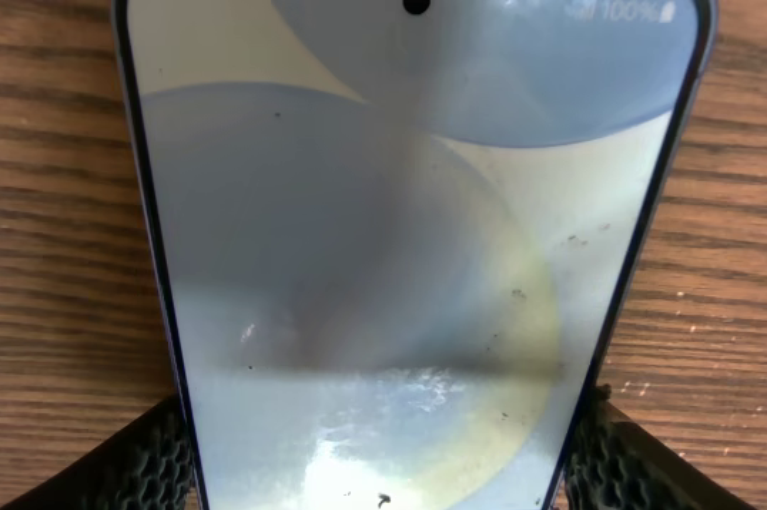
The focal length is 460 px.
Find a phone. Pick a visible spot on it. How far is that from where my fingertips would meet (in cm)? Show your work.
Where the fingertips would meet: pixel (358, 421), depth ≈ 9.5 cm
Phone: pixel (405, 150), depth ≈ 6.3 cm
Forward = object depth - fingertip depth = 6.3 - 9.5 = -3.2 cm
Right of the fingertips ≈ 0.7 cm
Down from the fingertips ≈ -4.8 cm
Distance = sqrt(forward^2 + right^2 + down^2) = sqrt((-3.2)^2 + 0.7^2 + (-4.8)^2) = 5.8 cm
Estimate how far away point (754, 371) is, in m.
0.094
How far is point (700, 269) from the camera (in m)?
0.084
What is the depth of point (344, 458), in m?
0.089
